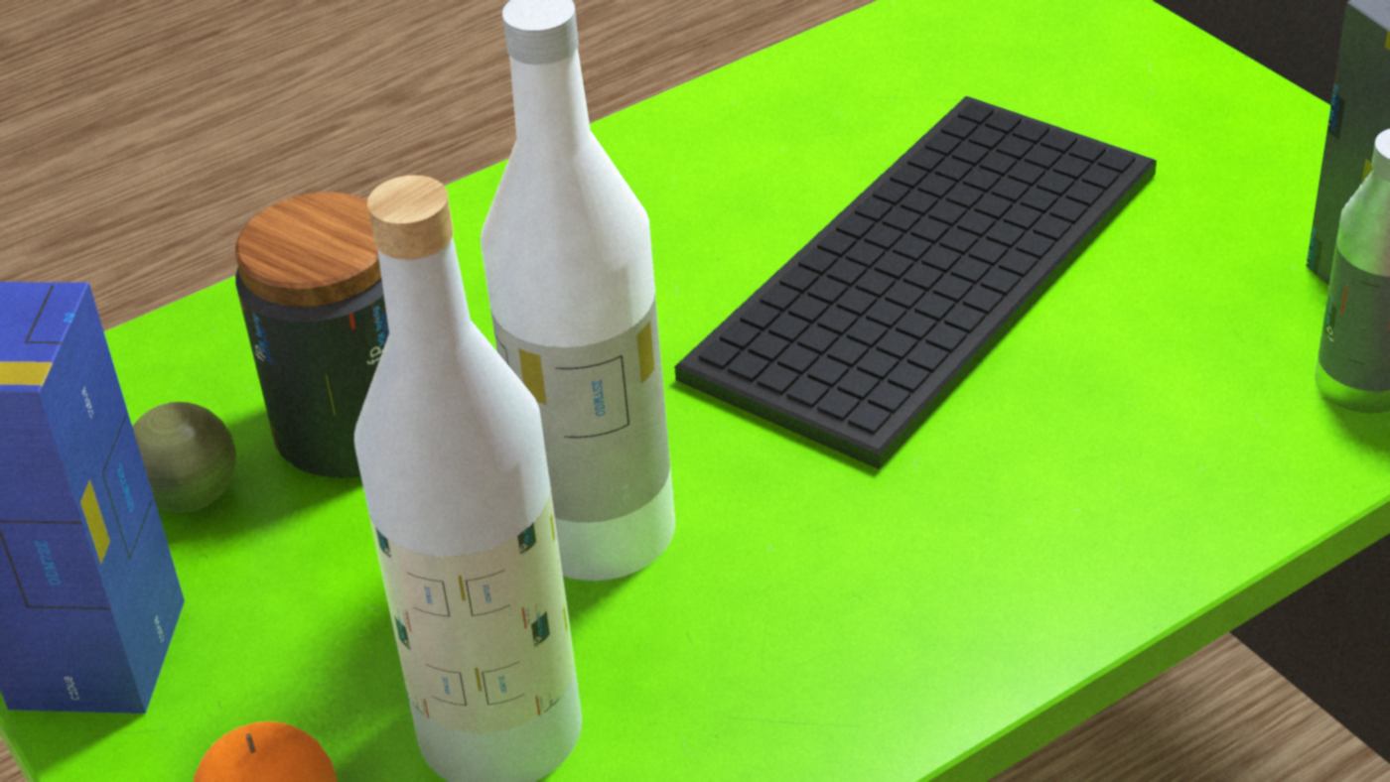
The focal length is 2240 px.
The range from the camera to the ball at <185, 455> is 1.116 meters.
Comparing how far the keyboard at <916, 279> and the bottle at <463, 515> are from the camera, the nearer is the bottle.
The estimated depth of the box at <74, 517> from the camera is 0.966 meters.
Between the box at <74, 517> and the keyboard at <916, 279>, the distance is 0.488 meters.
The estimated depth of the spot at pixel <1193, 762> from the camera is 1.814 meters.
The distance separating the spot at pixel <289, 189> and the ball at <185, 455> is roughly 1.407 meters.
